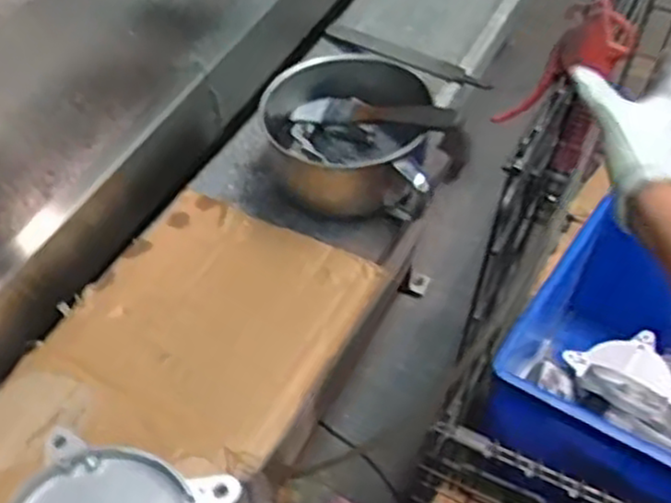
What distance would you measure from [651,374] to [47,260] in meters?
1.005

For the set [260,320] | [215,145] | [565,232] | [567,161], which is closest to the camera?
[260,320]

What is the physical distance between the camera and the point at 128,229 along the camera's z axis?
2.156 feet

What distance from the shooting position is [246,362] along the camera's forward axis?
1.832 ft

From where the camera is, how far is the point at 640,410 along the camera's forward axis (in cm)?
108.7

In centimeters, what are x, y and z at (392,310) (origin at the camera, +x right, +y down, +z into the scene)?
(11.9, 12.8, 156.6)

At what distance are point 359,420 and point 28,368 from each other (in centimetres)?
92.5

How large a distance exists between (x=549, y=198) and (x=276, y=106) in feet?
0.895

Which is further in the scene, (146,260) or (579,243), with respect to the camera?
(579,243)

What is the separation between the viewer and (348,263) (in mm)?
611

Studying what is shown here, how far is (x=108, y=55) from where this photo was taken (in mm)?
754

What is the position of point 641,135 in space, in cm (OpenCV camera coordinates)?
(22.6, -8.5, 57.4)

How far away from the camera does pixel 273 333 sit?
22.71 inches

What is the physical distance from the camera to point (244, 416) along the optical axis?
52.4 centimetres

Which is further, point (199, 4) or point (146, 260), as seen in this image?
point (199, 4)

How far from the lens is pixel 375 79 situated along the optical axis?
695mm

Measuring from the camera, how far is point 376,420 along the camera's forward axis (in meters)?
1.412

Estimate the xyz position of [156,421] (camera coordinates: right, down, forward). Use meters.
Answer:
(-0.133, 0.126, 0.528)

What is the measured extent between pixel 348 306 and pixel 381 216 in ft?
0.344

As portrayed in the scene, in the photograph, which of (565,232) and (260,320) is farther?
(565,232)

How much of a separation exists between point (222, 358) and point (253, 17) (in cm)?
40.3

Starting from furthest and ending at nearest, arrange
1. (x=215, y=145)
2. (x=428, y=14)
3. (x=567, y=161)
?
(x=428, y=14)
(x=215, y=145)
(x=567, y=161)
